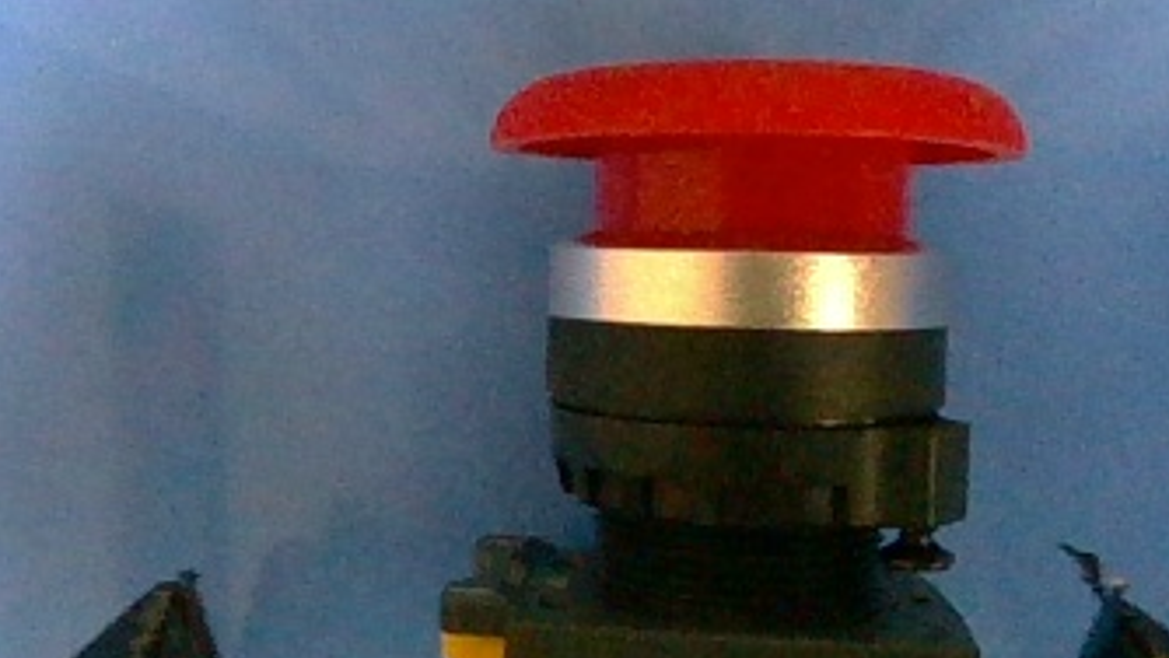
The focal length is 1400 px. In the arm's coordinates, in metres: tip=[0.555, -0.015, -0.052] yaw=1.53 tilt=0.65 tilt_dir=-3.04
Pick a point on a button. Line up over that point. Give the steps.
Button: at (750, 453)
Spot straight below the gripper: (618, 591)
Offset right in the picture ≈ 0.009 m
Offset up in the picture ≈ 0.009 m
Picture right, in the arm's axes = (cos(yaw), sin(yaw)) = (cos(1.53), sin(1.53)) = (0.041, 0.999)
Picture up, in the arm's axes = (-sin(yaw), cos(yaw)) = (-0.999, 0.041)
Move = offset right * picture right + offset up * picture up = 0.009 * (0.041, 0.999) + 0.009 * (-0.999, 0.041) = (-0.009, 0.009) m
Goal = tip + move = (0.555, -0.015) + (-0.009, 0.009) = (0.546, -0.006) m
Distance to move = sqrt((-0.009)^2 + 0.009^2) = 0.013 m
Lined up already (within 0.02 m)? 0.013 < 0.02, so yes
